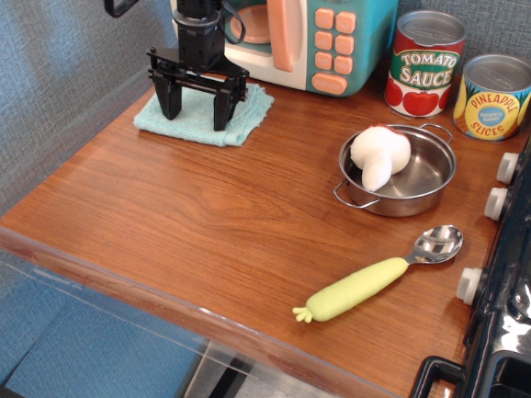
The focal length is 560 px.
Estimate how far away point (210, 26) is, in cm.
49.4
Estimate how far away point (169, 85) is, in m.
0.55
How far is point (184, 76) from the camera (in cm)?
54.3
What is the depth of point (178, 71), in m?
0.56
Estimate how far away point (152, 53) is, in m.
0.53
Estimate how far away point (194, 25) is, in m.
0.49
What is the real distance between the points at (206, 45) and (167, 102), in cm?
7.7
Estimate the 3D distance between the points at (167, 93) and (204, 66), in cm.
5.2
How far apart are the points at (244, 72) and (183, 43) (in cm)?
6.1
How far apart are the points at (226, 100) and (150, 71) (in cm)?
8.6
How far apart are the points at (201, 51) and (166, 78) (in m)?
0.05
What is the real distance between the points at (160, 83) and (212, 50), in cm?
6.2
